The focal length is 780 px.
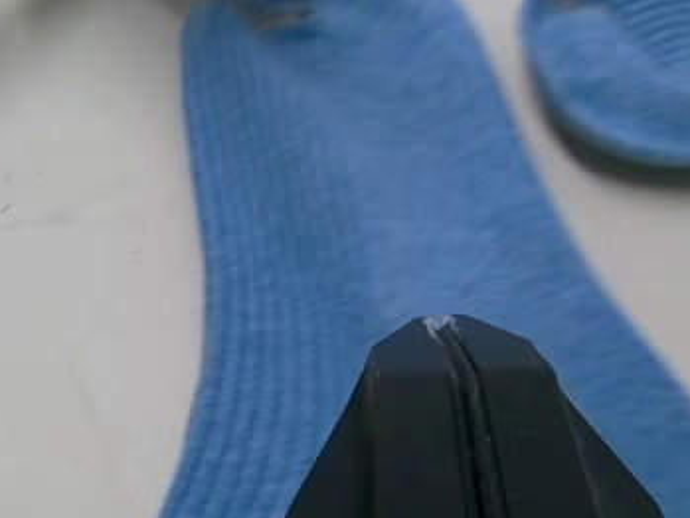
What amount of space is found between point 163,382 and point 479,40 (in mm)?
112

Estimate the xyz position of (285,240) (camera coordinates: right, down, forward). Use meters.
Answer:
(-0.012, -0.004, 0.155)

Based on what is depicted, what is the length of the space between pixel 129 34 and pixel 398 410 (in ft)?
0.54

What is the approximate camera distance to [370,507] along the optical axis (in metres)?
0.06

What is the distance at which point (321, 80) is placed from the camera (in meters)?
0.18

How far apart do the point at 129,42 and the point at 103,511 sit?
0.12 m

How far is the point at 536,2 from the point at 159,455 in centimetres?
13.9

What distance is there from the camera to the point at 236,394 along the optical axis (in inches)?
5.25

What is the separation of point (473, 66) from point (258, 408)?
0.10 m

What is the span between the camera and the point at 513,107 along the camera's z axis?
18.0cm

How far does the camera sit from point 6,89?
19.4 centimetres

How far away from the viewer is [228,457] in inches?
5.01

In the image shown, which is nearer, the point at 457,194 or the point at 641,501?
the point at 641,501

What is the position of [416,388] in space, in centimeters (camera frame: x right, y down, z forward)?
(0.7, 1.2, 7.3)

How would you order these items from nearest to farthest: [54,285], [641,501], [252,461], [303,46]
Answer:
[641,501], [252,461], [54,285], [303,46]

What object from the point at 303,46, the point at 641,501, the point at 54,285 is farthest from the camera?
the point at 303,46

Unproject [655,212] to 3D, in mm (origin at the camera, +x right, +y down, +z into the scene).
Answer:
(65, -10, 159)

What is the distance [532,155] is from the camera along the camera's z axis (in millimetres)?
171

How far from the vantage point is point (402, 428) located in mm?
68

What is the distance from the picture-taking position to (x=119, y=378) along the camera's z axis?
143 millimetres

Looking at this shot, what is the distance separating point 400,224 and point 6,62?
0.12 metres

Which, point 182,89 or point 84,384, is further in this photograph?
point 182,89
